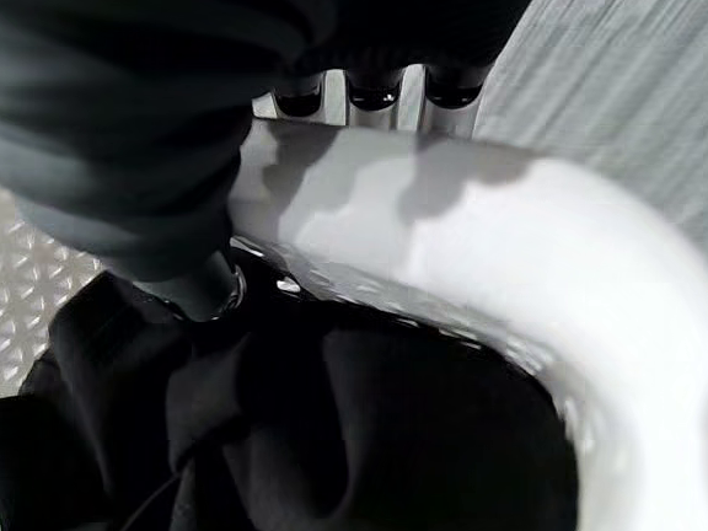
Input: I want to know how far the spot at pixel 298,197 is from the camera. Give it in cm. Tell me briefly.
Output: Approximately 9.5 cm.
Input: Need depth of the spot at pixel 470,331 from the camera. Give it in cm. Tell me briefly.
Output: Roughly 10.6 cm.
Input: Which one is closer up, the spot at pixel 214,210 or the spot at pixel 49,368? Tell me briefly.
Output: The spot at pixel 214,210 is closer.
